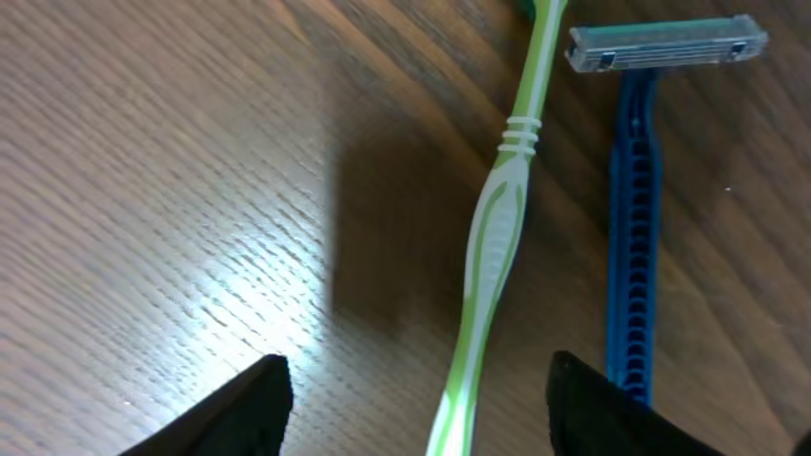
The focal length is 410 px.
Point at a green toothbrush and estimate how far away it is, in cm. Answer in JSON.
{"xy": [502, 200], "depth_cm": 11.0}
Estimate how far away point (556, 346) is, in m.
0.129
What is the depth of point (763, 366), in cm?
13.2
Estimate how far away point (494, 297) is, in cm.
11.6
